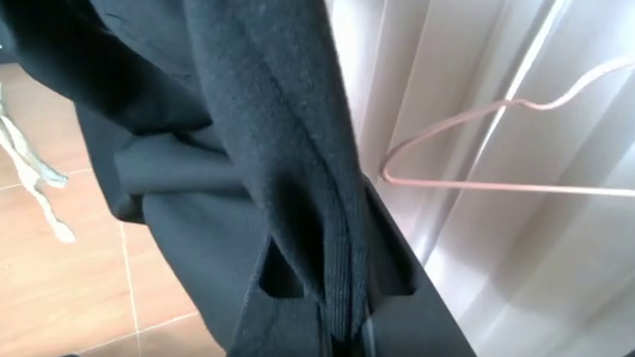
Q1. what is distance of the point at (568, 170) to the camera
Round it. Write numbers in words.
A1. sixty-five centimetres

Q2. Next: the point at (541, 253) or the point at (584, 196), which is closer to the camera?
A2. the point at (584, 196)

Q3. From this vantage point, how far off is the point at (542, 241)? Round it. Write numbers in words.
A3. seventy-four centimetres

